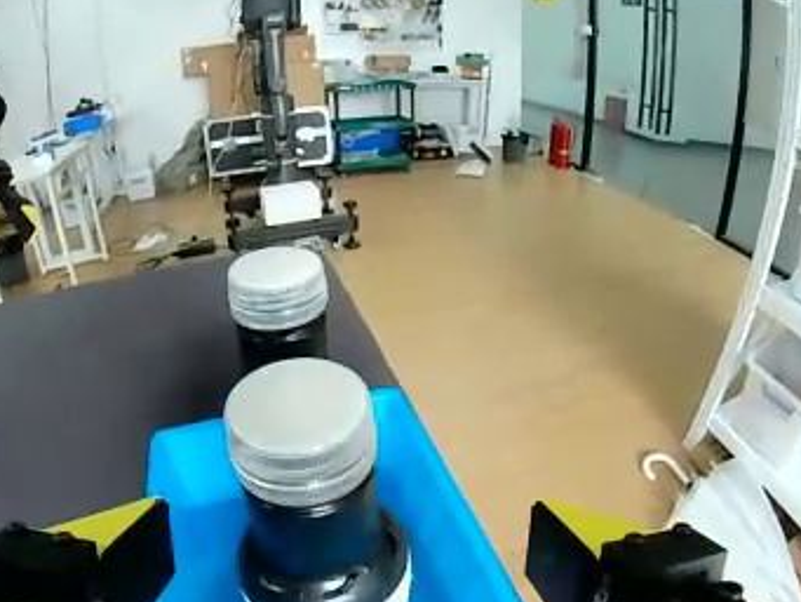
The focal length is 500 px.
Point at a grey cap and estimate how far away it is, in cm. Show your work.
Position in the image: (301, 436)
Endpoints: (228, 445), (371, 421)
Size in the image = √((371 - 228)² + (445 - 421)²) = 145 px
True size ≈ 3.7 cm
Depth = focal length · true size / size in the image = 500 · 3.7 / 145 = 12.8 cm
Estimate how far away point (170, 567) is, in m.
0.109
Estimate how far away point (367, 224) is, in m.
2.877
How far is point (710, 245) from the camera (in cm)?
263.9
